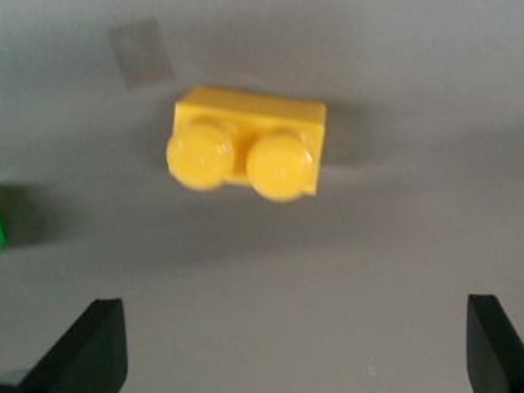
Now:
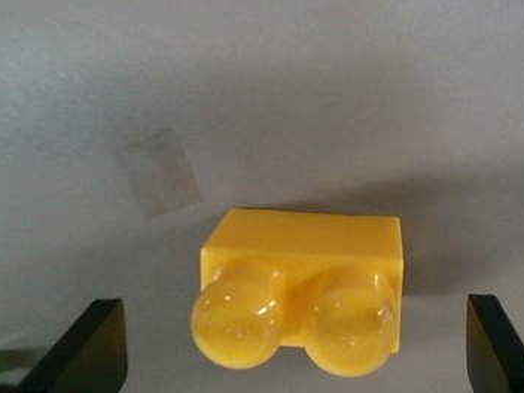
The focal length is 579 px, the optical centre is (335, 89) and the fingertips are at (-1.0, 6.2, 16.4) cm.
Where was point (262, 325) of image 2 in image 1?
[218, 159]
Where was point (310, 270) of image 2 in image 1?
[256, 128]
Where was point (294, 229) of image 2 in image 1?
[245, 101]
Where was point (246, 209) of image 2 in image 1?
[209, 86]
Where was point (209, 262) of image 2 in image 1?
[180, 114]
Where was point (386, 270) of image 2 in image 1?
[310, 131]
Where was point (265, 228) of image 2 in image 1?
[224, 98]
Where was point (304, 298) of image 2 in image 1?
[250, 145]
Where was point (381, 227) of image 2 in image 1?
[311, 107]
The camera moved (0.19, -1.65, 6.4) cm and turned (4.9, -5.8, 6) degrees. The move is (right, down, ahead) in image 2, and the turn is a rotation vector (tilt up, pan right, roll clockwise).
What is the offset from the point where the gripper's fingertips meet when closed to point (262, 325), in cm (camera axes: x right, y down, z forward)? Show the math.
In image 1: (218, 159)
Lens distortion: small
Corrected for the turn = (218, 159) rotated by (-4.9, 5.8, -6) degrees = (287, 217)
Disparity in y = 217 − 325 = -108 px
Pixels from centre = 217 − 89 = 128 px
Depth = (focal length × move down − pixels from centre × move ahead) ÷ disparity = (579 × (-1.65) − 128 × 6.4) ÷ (-108) = (-955.35 − 819.2) ÷ (-108) = -1774.55 ÷ (-108) = 16.4 cm
Right of the camera = (x − centre x) × depth ÷ focal length = (262 − 335) × 16.4 ÷ 579 = -2.1 cm
Down from the camera = (y − centre y) × depth ÷ focal length = (325 − 89) × 16.4 ÷ 579 = 6.7 cm
From the fingertips = (right, down, depth) − fingertips = (-2.1, 6.7, 16.4) − (-1.0, 6.2, 16.4) = (-1.1, 0.5, 0.0) cm
Would closing now pinch that exact spot? yes
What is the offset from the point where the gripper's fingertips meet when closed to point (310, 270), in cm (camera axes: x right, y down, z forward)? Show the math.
In image 1: (256, 128)
Lens distortion: small
Corrected for the turn = (256, 128) rotated by (-4.9, 5.8, -6) degrees = (322, 183)
Disparity in y = 183 − 270 = -87 px
Pixels from centre = 183 − 89 = 94 px
Depth = (focal length × move down − pixels from centre × move ahead) ÷ disparity = (579 × (-1.65) − 94 × 6.4) ÷ (-87) = (-955.35 − 601.6) ÷ (-87) = -1556.95 ÷ (-87) = 17.9 cm
Right of the camera = (x − centre x) × depth ÷ focal length = (310 − 335) × 17.9 ÷ 579 = -0.8 cm
Down from the camera = (y − centre y) × depth ÷ focal length = (270 − 89) × 17.9 ÷ 579 = 5.6 cm
From the fingertips = (right, down, depth) − fingertips = (-0.8, 5.6, 17.9) − (-1.0, 6.2, 16.4) = (0.2, -0.6, 1.5) cm
Would closing now pinch that exact spot? no
